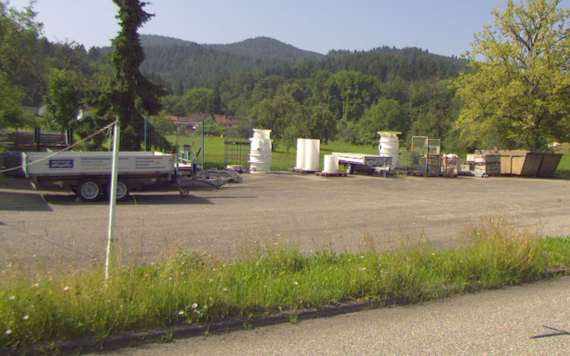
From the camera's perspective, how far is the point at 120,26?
2456cm

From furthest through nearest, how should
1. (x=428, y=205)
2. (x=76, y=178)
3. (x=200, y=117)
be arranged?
(x=200, y=117)
(x=428, y=205)
(x=76, y=178)

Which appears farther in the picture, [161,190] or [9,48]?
[9,48]

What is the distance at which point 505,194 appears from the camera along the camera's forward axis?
682 inches

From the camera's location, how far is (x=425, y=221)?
11435 mm

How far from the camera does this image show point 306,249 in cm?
750

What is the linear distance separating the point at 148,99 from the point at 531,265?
21.1 metres

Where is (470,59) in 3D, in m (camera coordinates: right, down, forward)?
(11.34, -6.97, 33.05)

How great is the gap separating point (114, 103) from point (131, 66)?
1768 millimetres

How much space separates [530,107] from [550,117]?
1582mm

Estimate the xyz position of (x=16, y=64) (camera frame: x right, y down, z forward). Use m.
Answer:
(-15.62, -6.39, 32.66)

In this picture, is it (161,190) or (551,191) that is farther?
(551,191)

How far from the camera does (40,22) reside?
122ft

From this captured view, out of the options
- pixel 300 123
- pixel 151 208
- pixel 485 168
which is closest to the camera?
pixel 151 208

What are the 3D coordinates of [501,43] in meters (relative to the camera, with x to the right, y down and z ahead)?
(11.89, -7.12, 29.70)

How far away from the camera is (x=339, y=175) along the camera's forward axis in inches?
899

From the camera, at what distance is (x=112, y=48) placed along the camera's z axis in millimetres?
24139

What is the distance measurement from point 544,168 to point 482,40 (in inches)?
343

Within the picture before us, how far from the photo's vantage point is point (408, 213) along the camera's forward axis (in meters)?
12.3

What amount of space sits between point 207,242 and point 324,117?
49.5 meters

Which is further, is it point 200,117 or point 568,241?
point 200,117

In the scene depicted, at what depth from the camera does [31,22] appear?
37265mm

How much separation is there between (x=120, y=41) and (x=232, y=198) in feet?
44.4
